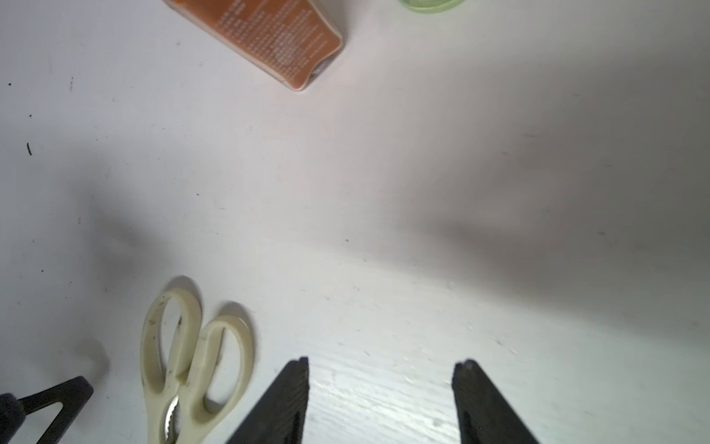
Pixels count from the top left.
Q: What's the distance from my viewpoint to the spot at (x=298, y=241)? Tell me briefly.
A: The spot at (x=298, y=241) sits 173 mm from the camera.
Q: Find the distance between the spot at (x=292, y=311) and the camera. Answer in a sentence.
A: From the lens, the spot at (x=292, y=311) is about 175 mm away.
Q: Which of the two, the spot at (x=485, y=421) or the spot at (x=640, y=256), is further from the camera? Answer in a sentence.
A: Between the spot at (x=485, y=421) and the spot at (x=640, y=256), the object deeper in the scene is the spot at (x=640, y=256).
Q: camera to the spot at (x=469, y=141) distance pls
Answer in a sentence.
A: The estimated depth of the spot at (x=469, y=141) from the camera is 138 mm.
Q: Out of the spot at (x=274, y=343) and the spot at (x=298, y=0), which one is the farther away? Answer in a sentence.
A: When the spot at (x=274, y=343) and the spot at (x=298, y=0) are compared by camera distance, the farther is the spot at (x=274, y=343).
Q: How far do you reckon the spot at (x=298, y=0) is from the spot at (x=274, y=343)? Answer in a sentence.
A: distance from the spot at (x=298, y=0) to the spot at (x=274, y=343) is roughly 163 mm
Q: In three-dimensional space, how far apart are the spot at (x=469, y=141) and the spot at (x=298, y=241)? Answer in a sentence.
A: The estimated distance from the spot at (x=298, y=241) to the spot at (x=469, y=141) is 104 mm.
